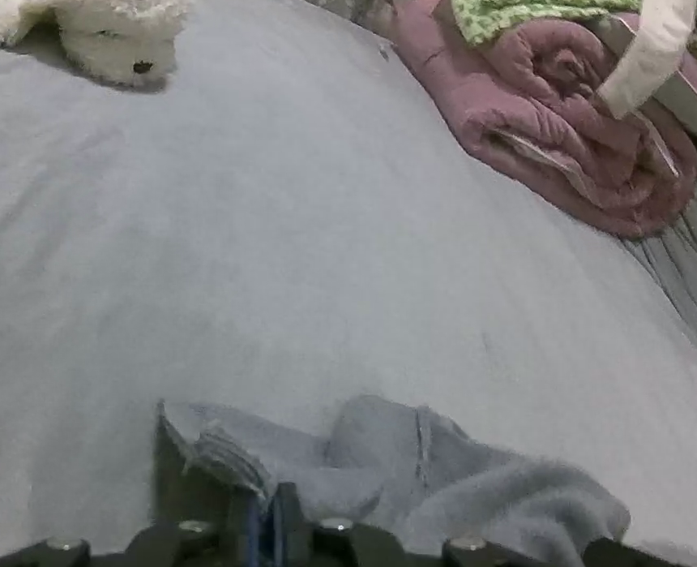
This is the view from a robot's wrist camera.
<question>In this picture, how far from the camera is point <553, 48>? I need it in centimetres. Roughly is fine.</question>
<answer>Roughly 92 centimetres from the viewpoint.</answer>
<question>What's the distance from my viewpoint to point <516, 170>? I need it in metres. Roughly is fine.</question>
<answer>That's 0.98 metres.</answer>
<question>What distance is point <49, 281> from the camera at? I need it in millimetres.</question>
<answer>Close to 286 millimetres.</answer>
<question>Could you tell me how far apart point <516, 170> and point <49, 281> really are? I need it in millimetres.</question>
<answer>About 843 millimetres apart.</answer>
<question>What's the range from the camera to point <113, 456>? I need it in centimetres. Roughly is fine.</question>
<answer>Maybe 23 centimetres.</answer>
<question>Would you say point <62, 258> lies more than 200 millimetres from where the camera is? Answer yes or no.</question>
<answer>yes</answer>
